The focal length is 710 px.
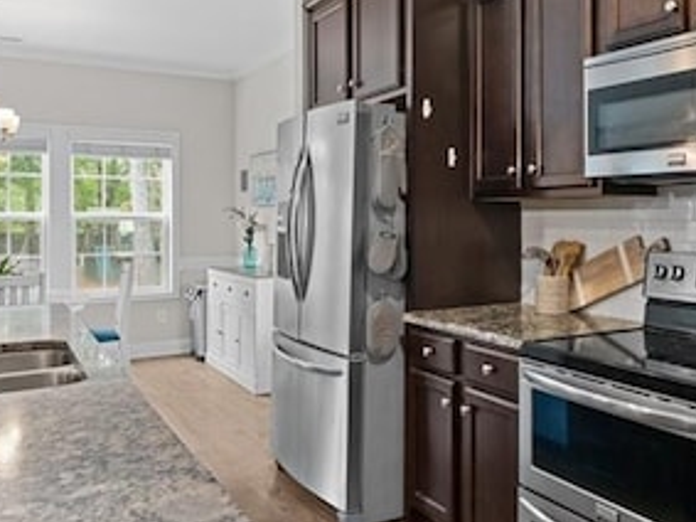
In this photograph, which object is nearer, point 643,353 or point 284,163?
point 643,353

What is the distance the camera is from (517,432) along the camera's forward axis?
2.38m

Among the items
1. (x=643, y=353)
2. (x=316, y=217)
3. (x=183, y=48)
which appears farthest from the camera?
(x=183, y=48)

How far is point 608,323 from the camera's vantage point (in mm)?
2649

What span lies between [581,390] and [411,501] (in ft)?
4.22

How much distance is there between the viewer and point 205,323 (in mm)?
6549

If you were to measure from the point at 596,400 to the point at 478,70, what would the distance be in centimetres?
159

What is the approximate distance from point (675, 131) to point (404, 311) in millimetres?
1379

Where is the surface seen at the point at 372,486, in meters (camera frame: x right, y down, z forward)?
(0.12, 0.92, 3.07)

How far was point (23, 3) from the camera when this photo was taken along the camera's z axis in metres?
4.88

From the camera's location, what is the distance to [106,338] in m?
5.15

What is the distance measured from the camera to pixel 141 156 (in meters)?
6.69

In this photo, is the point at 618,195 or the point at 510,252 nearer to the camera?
the point at 618,195

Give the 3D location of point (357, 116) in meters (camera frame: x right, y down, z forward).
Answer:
(0.05, -0.60, 2.90)

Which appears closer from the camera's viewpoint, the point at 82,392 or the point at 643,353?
the point at 82,392

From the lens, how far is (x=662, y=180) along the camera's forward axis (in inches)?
86.5

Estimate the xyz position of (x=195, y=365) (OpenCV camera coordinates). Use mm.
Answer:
(-1265, 869, 6440)

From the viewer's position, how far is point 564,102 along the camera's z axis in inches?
100

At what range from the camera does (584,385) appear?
1.99 m

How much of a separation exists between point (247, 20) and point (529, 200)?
3.00 meters

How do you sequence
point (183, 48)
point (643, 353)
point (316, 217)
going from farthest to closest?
point (183, 48)
point (316, 217)
point (643, 353)

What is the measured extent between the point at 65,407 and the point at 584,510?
138cm

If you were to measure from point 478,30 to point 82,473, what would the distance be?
2.43m
